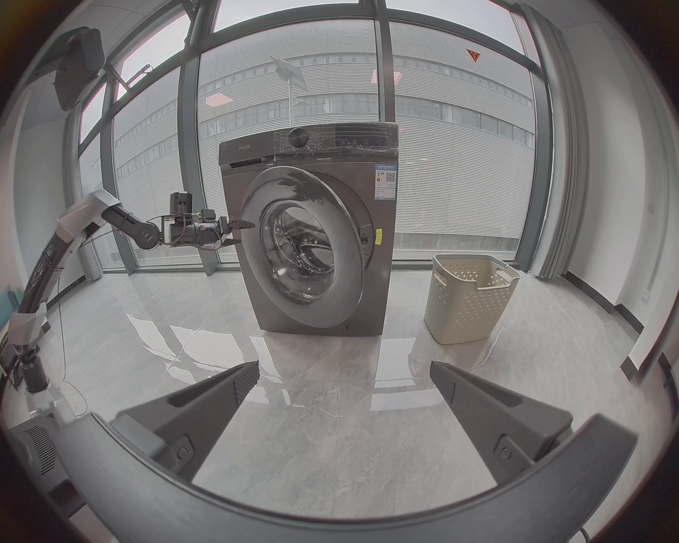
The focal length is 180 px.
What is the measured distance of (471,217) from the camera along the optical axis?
1.282 m

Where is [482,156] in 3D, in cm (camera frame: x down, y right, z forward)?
(-87.4, 107.1, 103.4)

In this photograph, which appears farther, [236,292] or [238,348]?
[236,292]

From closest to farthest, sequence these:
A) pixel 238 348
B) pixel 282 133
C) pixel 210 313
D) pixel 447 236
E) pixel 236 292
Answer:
pixel 282 133, pixel 238 348, pixel 210 313, pixel 236 292, pixel 447 236

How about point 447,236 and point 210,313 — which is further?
point 447,236

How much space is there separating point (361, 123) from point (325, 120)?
2.767 feet

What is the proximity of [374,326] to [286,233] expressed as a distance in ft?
1.750

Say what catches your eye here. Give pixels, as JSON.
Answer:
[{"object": "white wall", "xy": [616, 177]}]

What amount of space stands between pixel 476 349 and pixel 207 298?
1.632m

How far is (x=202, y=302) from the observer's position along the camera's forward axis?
1.073 metres

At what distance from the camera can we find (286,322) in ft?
2.646

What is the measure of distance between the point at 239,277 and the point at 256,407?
1.105m

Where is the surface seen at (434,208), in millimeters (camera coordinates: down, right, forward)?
(-474, 709, 1263)

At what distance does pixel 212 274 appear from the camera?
4.714ft

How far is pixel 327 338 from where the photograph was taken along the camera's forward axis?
0.828 meters

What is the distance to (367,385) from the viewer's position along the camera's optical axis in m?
0.611

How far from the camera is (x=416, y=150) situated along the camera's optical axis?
41.69 inches

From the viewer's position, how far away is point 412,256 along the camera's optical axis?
1.462m
